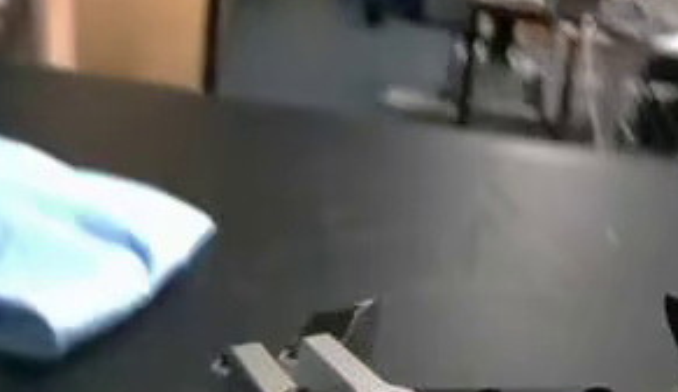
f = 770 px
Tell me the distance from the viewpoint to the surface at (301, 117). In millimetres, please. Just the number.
832
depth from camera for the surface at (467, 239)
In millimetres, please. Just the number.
594
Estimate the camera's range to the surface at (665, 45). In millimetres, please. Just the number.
1685
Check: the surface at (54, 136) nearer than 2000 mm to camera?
yes
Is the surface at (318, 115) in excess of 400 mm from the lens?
yes
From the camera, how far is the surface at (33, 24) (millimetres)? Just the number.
1365
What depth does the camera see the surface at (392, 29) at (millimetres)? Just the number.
6100
